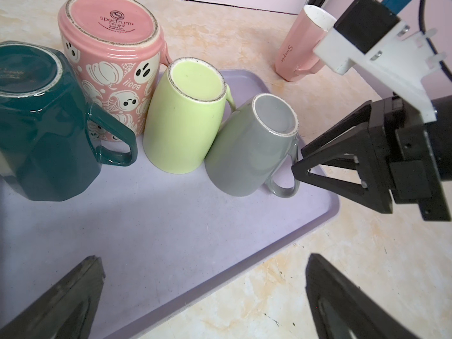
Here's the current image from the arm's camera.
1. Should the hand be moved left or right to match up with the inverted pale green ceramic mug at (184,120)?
left
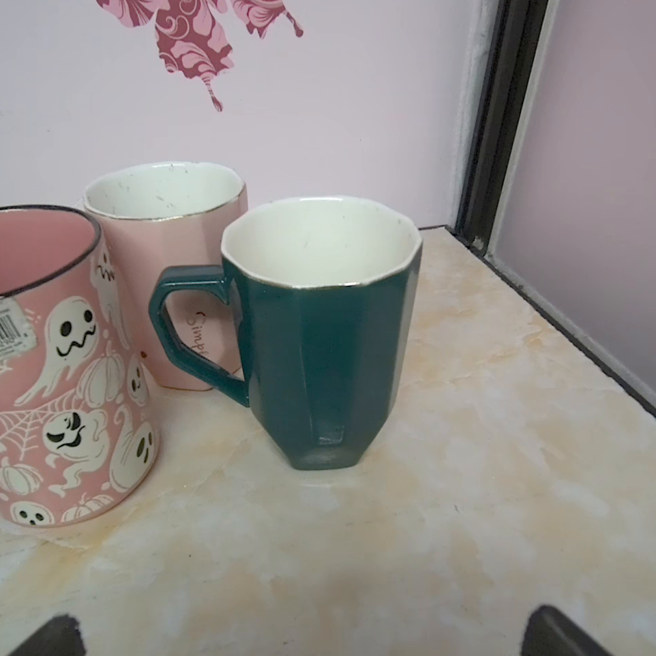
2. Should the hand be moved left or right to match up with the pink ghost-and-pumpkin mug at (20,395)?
left
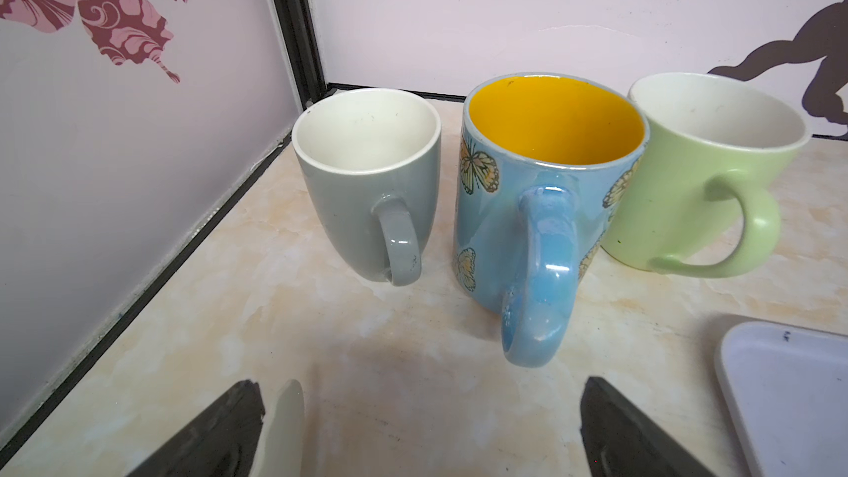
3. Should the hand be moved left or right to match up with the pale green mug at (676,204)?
right
